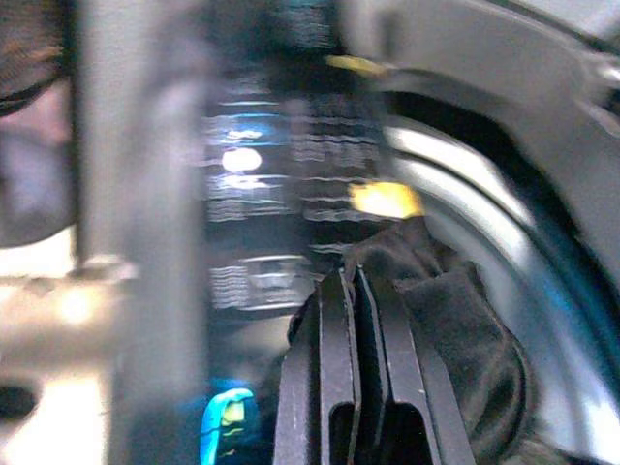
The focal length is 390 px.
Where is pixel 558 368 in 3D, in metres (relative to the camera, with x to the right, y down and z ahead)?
(0.266, 0.152, 0.420)

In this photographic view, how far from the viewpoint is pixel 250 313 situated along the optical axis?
0.115 metres

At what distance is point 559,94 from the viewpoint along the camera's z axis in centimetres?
36.3

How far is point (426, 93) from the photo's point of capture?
0.364 metres

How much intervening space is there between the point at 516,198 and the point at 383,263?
1.194 feet

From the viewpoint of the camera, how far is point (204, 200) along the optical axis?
13.5 centimetres

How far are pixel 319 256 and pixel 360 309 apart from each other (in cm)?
3.9

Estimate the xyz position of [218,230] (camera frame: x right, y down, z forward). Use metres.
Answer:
(-0.031, 0.001, 0.133)

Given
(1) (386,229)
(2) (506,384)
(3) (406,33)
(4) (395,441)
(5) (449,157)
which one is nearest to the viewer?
(4) (395,441)

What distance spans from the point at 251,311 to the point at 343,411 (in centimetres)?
5.4

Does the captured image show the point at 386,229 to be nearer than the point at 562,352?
Yes

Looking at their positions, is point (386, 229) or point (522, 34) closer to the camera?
point (386, 229)

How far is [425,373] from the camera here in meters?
0.074

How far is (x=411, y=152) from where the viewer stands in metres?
0.390

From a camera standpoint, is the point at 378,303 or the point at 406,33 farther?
the point at 406,33

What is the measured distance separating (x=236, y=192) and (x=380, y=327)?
7.4 centimetres

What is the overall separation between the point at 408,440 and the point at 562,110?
1.312 ft

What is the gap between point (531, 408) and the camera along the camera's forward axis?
0.363 feet

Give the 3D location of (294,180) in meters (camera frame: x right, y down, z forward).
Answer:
(-0.006, -0.017, 0.143)

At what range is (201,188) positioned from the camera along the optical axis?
13.5 cm

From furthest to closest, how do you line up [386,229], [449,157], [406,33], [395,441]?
[449,157] → [406,33] → [386,229] → [395,441]

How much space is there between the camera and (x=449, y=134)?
1.327 feet

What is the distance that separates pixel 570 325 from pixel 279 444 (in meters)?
0.455
